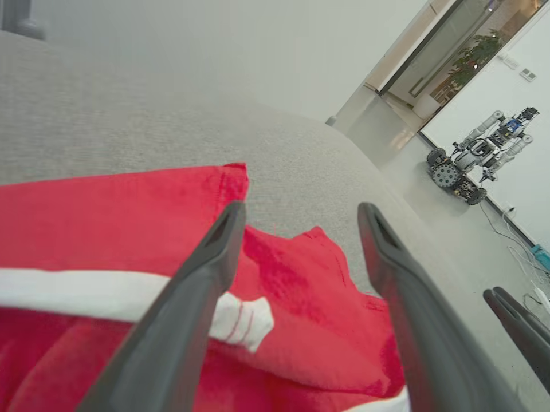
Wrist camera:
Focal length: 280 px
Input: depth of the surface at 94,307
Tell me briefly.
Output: From the viewpoint of this photo, the surface at 94,307 is 3.7 inches away.
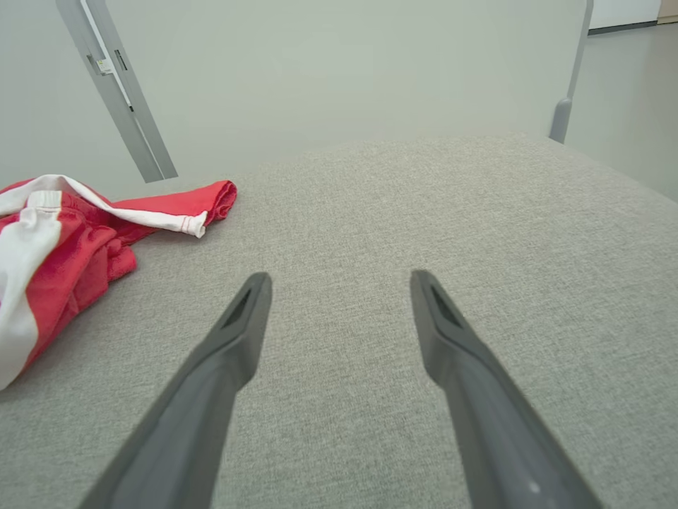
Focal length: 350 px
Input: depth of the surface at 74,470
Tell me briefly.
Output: From the viewpoint of this photo, the surface at 74,470 is 6.5 inches away.
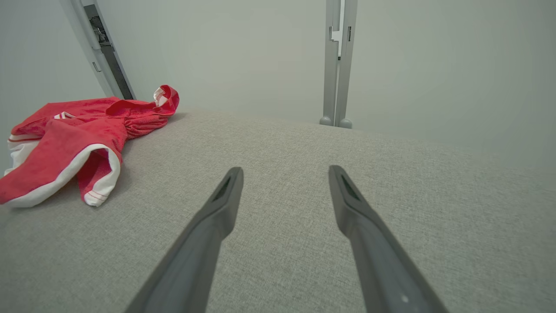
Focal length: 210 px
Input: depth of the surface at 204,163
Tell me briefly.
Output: From the viewpoint of this photo, the surface at 204,163 is 11.9 inches away.
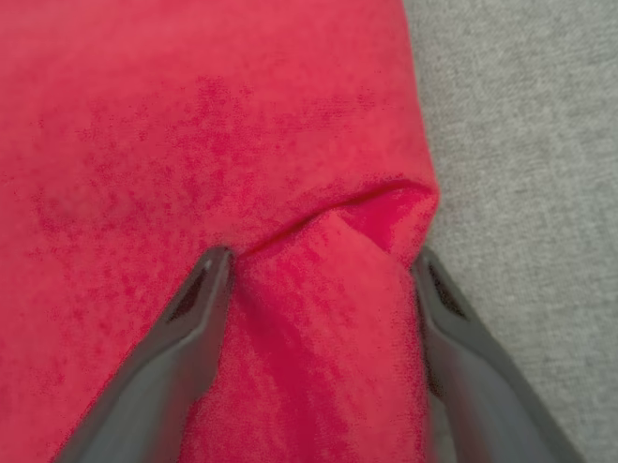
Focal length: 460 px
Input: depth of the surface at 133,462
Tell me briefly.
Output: From the viewpoint of this photo, the surface at 133,462 is 2.5 inches away.
